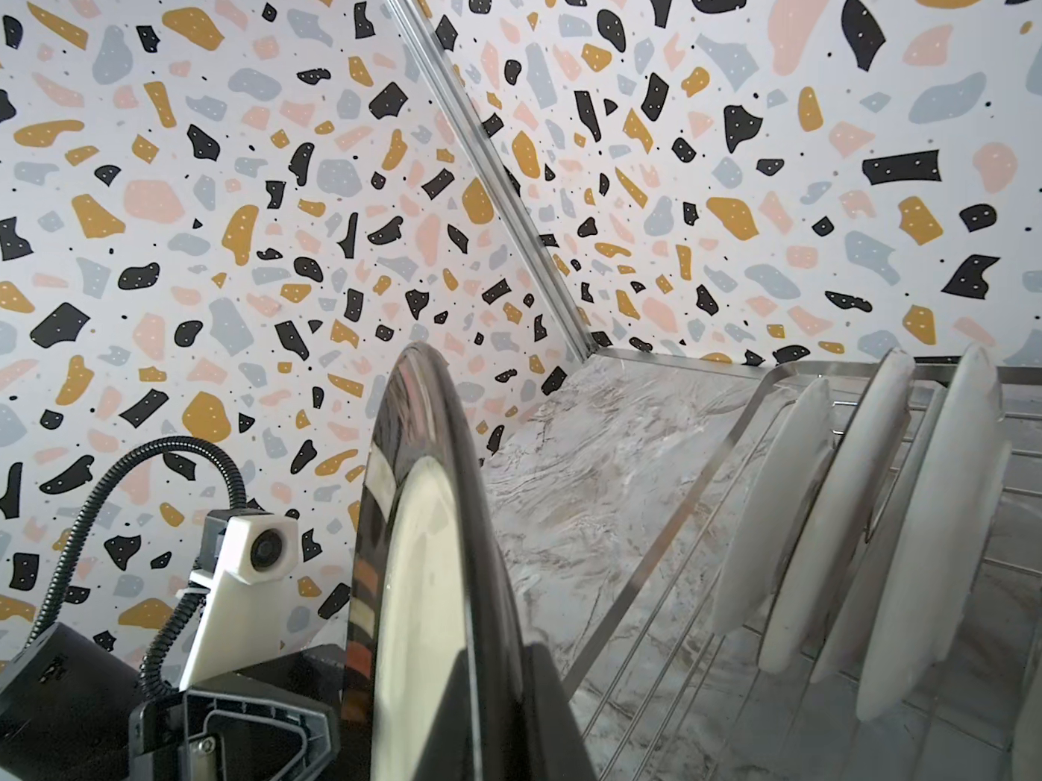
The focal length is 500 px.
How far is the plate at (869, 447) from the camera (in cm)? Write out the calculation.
Actual span ≈ 17.4 cm
Edge pixels: (769, 672), (908, 355)
Span in the image = √((908 - 769)² + (672 - 355)²) = 346 px
Distance from the camera = focal length · actual span / span in the image = 500 · 17.4 / 346 = 25.1 cm
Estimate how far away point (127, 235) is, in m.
0.623
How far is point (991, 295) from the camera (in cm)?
41.5
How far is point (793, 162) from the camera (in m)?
0.467
